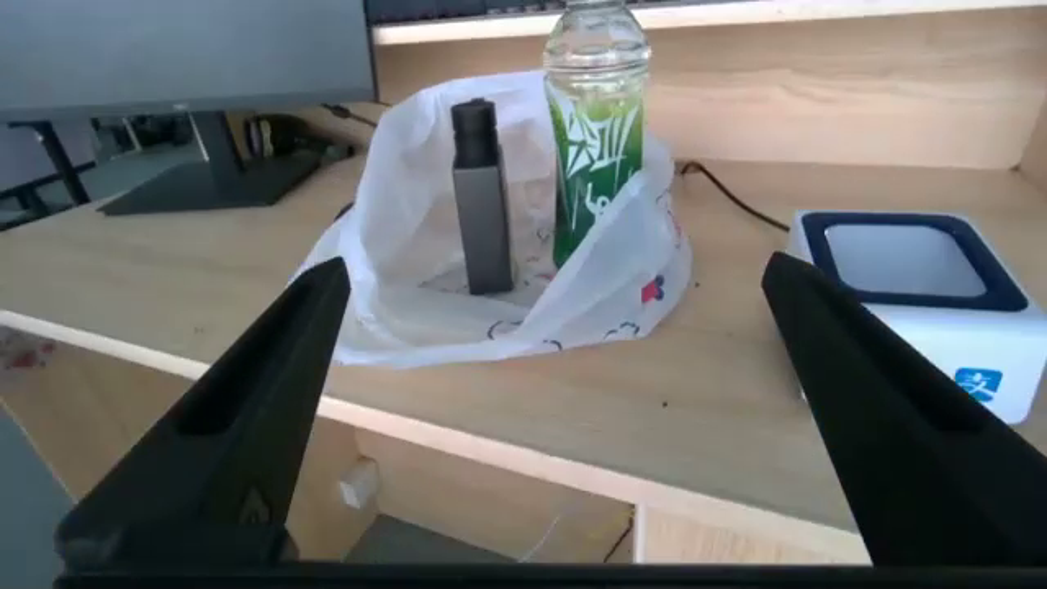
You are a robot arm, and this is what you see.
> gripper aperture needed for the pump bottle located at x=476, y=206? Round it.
~4 centimetres
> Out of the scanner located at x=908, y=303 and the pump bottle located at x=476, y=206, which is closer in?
the scanner
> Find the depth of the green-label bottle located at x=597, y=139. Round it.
~34 centimetres
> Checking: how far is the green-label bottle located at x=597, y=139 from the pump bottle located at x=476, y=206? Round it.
~10 centimetres
